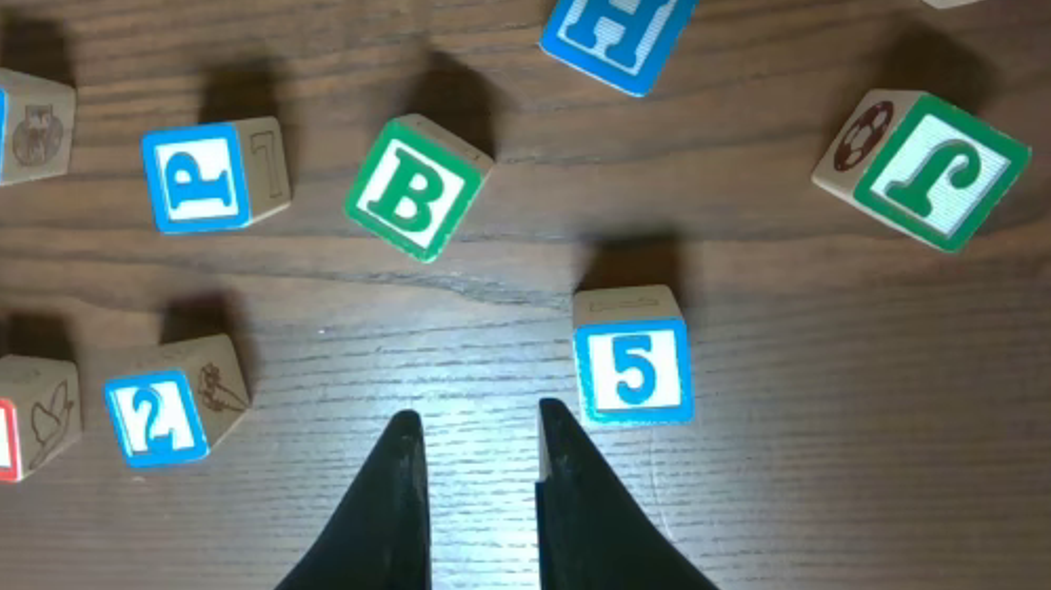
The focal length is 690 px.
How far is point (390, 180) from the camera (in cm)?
18.5
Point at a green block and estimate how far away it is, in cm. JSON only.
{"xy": [422, 173], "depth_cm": 18.4}
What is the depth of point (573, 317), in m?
0.195
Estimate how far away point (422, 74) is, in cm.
20.9
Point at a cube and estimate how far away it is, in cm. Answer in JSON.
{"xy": [919, 163], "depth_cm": 16.4}
